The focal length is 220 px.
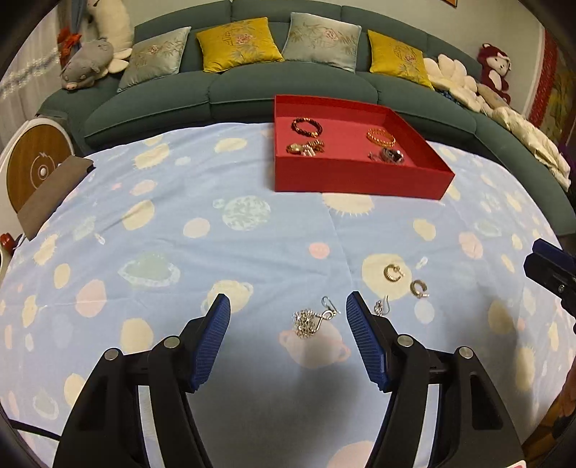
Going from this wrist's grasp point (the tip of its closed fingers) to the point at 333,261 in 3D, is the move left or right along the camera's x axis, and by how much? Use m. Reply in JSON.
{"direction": "right", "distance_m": 0.040}

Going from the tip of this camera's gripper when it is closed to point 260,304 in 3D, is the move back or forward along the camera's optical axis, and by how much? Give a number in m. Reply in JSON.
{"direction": "forward", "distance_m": 0.042}

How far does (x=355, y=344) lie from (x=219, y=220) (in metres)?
0.174

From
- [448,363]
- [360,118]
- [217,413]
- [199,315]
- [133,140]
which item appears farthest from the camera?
[133,140]

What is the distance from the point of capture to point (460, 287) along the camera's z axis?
0.605 feet

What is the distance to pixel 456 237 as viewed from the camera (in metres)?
0.226

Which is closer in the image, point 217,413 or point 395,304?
point 217,413

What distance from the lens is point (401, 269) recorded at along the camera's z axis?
0.646ft

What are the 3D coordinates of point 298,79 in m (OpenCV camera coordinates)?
(0.039, -0.656, 0.725)

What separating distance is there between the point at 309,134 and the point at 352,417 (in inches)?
14.85

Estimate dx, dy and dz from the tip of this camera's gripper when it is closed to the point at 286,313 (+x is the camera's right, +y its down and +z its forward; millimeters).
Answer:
(-2, 21, 38)

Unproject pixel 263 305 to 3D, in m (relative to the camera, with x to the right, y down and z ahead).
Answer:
(-0.020, 0.050, 0.172)

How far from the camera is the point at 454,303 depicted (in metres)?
0.173

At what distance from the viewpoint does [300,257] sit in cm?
20.1

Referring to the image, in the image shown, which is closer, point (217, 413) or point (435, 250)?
point (217, 413)

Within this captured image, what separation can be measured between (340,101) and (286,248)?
337 mm

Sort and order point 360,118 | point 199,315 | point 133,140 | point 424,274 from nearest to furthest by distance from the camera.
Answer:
point 199,315 < point 424,274 < point 360,118 < point 133,140

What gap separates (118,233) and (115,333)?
12.0 centimetres

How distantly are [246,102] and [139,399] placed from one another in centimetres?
90.6

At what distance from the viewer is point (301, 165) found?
0.728 ft

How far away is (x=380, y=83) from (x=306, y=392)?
1.169 meters

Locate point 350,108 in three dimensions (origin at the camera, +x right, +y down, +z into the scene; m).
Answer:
(0.123, -0.266, 0.376)

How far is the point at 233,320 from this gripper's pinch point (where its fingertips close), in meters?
0.059

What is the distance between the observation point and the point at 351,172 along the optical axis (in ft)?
0.757

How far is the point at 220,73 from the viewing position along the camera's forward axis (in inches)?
32.90

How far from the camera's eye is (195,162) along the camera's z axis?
0.941 feet

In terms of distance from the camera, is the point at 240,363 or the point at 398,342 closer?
the point at 398,342
